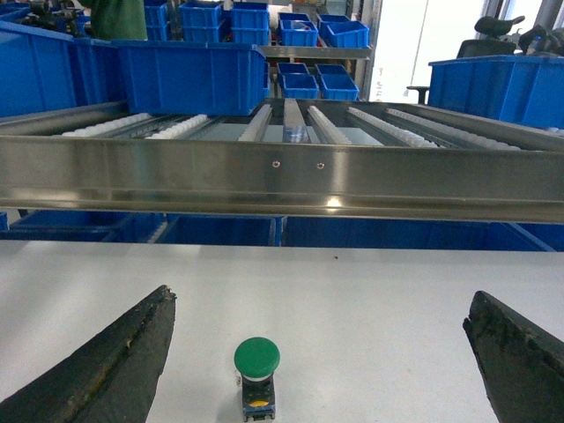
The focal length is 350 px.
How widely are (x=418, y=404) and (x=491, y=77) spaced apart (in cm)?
92.5

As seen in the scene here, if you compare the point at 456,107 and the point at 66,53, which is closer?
the point at 66,53

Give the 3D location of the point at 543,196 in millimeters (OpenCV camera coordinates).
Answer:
(347, -29, 477)

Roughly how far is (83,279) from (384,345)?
391 millimetres

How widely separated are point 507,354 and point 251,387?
0.837ft

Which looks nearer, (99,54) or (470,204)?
(470,204)

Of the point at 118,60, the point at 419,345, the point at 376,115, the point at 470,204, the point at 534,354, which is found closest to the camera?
the point at 534,354

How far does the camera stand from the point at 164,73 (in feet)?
2.82

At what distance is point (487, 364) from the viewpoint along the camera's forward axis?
0.296 ft

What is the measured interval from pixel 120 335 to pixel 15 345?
406 millimetres

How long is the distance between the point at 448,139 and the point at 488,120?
16.0cm

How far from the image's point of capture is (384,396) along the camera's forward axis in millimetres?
341

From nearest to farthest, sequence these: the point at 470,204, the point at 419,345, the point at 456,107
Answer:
1. the point at 419,345
2. the point at 470,204
3. the point at 456,107

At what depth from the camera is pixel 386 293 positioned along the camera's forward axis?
0.47 meters

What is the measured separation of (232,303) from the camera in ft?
1.43

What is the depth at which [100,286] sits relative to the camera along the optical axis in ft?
1.49

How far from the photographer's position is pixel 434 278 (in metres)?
0.50

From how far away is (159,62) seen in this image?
2.773 ft

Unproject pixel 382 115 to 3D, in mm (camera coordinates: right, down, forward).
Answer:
(348, -382, 1315)

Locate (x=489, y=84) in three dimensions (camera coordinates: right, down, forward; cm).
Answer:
(54.6, -36.5, 95.3)

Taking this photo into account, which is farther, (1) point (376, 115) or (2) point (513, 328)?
(1) point (376, 115)

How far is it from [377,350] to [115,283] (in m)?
0.34

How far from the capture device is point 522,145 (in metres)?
0.69
